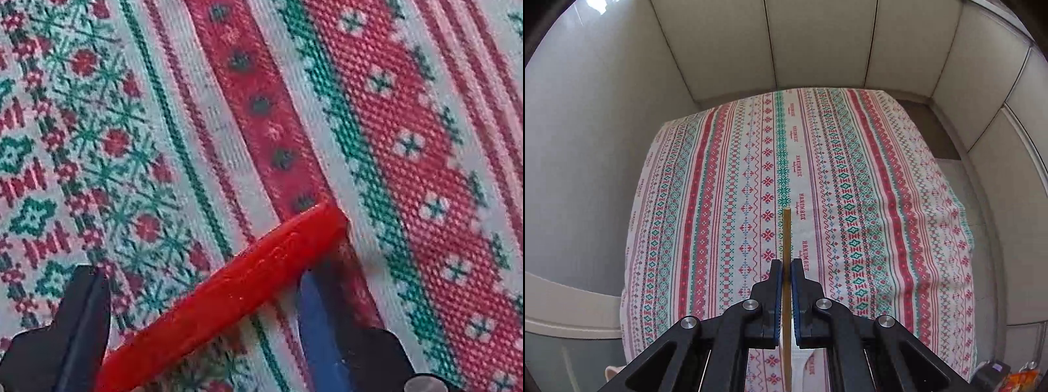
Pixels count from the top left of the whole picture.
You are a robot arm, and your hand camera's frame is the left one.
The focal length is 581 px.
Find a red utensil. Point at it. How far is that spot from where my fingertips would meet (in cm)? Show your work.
Where the fingertips would meet: at (212, 294), depth ≈ 12.9 cm
Red utensil: at (226, 310), depth ≈ 12.3 cm
Forward = object depth - fingertip depth = 12.3 - 12.9 = -0.6 cm
Right of the fingertips ≈ 0.3 cm
Down from the fingertips ≈ 0.2 cm
Straight-line distance = √(forward² + right² + down²) = √((-0.6)² + 0.3² + 0.2²) = 0.7 cm
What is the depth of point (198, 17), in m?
0.134
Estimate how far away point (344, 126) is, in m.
0.122
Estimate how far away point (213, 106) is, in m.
0.132
